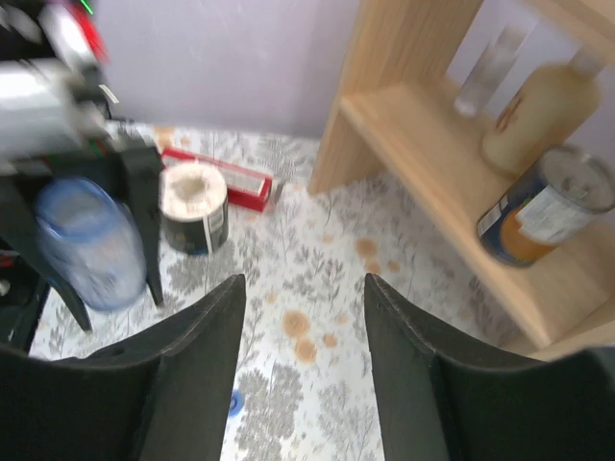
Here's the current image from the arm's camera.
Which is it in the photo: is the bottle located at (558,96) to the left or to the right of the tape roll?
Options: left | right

right

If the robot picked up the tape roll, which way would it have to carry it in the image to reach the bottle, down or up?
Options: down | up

up

